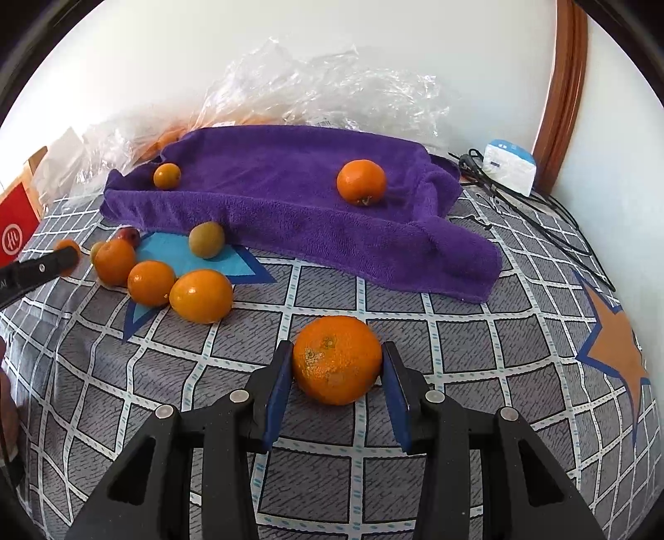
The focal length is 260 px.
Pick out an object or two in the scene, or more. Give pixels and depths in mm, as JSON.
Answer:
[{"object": "rough-skinned round mandarin", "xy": [337, 359], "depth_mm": 98}, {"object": "purple terry towel", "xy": [290, 187], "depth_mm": 238}]

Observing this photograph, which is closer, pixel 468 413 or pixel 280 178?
pixel 468 413

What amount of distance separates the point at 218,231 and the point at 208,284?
0.057 metres

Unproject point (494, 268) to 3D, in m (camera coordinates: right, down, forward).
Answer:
(0.103, -0.009, 0.143)

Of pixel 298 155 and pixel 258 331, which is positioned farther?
pixel 298 155

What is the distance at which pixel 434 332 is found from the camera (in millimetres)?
140

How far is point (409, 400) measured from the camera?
74mm

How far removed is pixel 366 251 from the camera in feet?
0.516

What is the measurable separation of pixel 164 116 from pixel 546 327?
27.97 inches

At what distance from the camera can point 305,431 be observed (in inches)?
4.00

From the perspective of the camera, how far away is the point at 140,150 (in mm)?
276

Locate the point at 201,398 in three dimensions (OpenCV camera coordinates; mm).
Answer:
(-67, 57, 105)

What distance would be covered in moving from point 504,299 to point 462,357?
0.216 ft

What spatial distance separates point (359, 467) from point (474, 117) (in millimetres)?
560

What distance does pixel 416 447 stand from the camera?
6.2 cm

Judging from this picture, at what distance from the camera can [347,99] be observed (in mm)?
329

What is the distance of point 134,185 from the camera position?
212 mm

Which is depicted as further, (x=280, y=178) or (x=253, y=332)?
(x=280, y=178)
